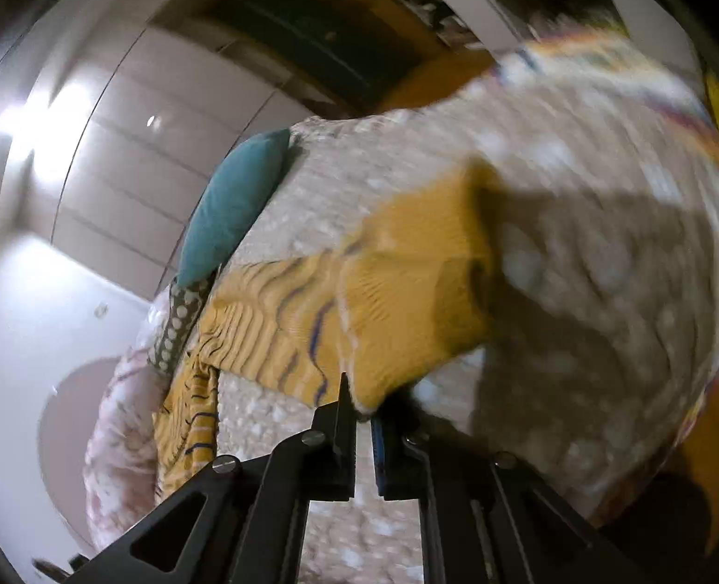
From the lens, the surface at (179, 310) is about 0.69 m away.
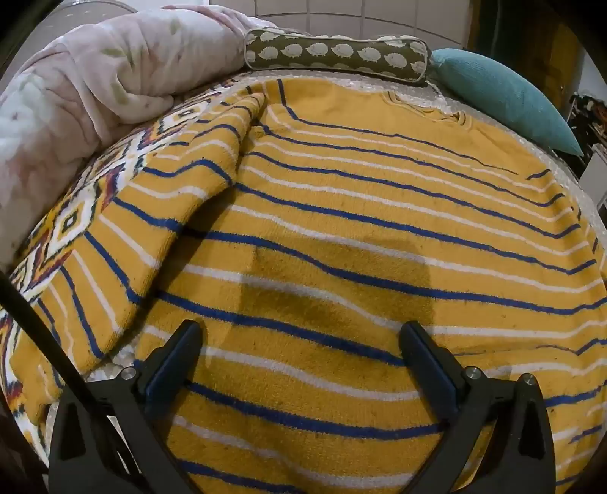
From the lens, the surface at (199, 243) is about 0.13 m away.
